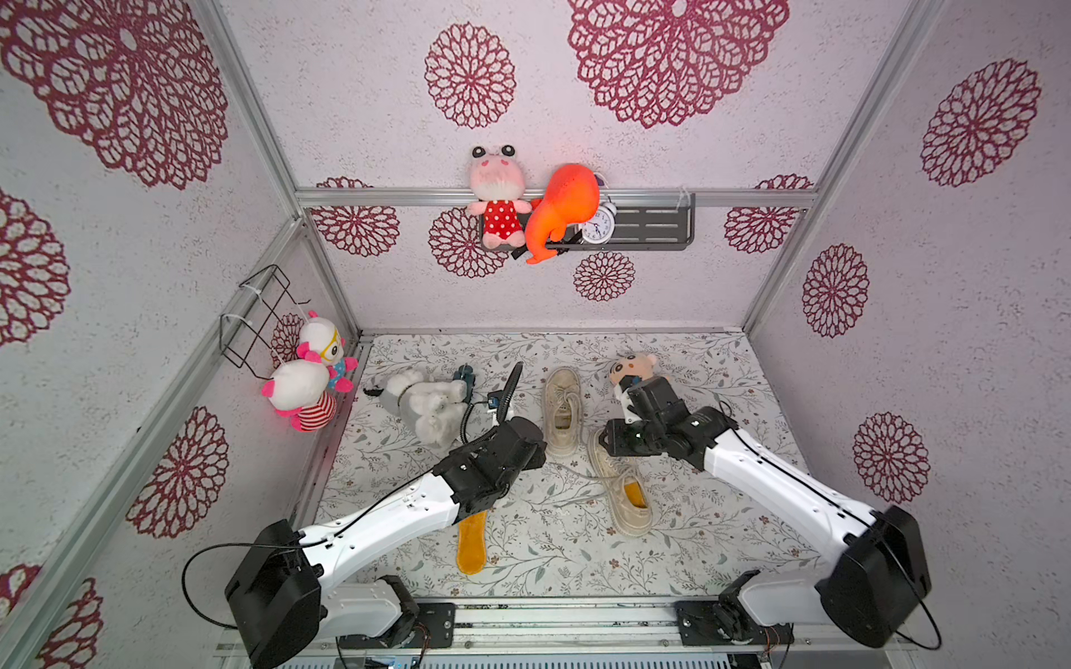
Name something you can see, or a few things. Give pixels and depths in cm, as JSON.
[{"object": "pink frog plush red dress", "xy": [498, 178], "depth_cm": 83.5}, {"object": "teal handheld device", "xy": [464, 373], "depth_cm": 102.3}, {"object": "white alarm clock", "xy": [600, 229], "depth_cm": 91.9}, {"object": "white plush red striped", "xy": [296, 391], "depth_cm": 86.7}, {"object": "orange plush toy", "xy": [570, 197], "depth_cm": 84.3}, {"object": "white plush yellow glasses", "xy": [320, 341], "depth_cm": 95.5}]
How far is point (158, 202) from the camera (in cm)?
61.8
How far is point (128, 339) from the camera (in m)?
0.576
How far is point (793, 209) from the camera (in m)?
0.994
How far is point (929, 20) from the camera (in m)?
0.697
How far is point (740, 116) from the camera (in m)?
0.834
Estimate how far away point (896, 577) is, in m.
0.412
